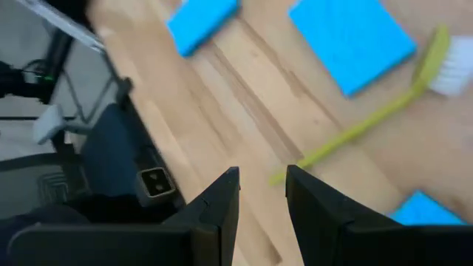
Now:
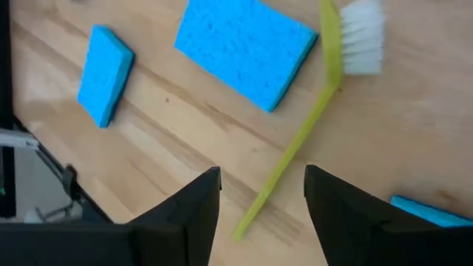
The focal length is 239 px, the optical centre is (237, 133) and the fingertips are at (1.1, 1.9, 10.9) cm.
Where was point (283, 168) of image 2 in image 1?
[334, 144]
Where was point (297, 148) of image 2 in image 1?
[355, 133]
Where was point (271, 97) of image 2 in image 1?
[354, 86]
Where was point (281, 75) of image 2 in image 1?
[372, 71]
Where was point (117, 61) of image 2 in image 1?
[221, 7]
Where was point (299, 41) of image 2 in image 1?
[401, 51]
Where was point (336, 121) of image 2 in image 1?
[398, 122]
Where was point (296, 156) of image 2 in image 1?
[351, 139]
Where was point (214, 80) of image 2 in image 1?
[310, 54]
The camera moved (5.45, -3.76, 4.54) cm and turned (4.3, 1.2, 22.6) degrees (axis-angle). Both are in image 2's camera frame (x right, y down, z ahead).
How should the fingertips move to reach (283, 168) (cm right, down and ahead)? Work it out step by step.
Same point in image 1: (334, 144)
Lens distortion: small
Without the rotation = (334, 144) rotated by (-4.3, -1.2, -22.6) degrees = (329, 124)
Shift in x = 329 − 283 = 46 px
Pixels from centre = 329 − 237 = 92 px
Depth = (focal length × move right − pixels from centre × move ahead) / shift = (239 × 5.45 − 92 × 4.54) / 46 = (1302.55 − 417.68) / 46 = 884.87 / 46 = 19.2 cm
Right of the camera = (x − centre x) × depth / focal length = (283 − 237) × 19.2 / 239 = 3.7 cm
Down from the camera = (y − centre y) × depth / focal length = (168 − 133) × 19.2 / 239 = 2.8 cm
Offset = (right, down, depth) − fingertips = (3.7, 2.8, 19.2) − (1.1, 1.9, 10.9) = (2.6, 0.9, 8.3) cm
Between the fingers? no
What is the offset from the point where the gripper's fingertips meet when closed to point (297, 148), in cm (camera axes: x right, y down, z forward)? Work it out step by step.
Same point in image 1: (355, 133)
Lens distortion: small
Without the rotation = (355, 133) rotated by (-4.3, -1.2, -22.6) degrees = (343, 107)
Shift in x = 343 − 297 = 46 px
Pixels from centre = 343 − 237 = 106 px
Depth = (focal length × move right − pixels from centre × move ahead) / shift = (239 × 5.45 − 106 × 4.54) / 46 = (1302.55 − 481.24) / 46 = 821.31 / 46 = 17.9 cm
Right of the camera = (x − centre x) × depth / focal length = (297 − 237) × 17.9 / 239 = 4.5 cm
Down from the camera = (y − centre y) × depth / focal length = (148 − 133) × 17.9 / 239 = 1.1 cm
Offset = (right, down, depth) − fingertips = (4.5, 1.1, 17.9) − (1.1, 1.9, 10.9) = (3.4, -0.8, 7.0) cm
Between the fingers? no
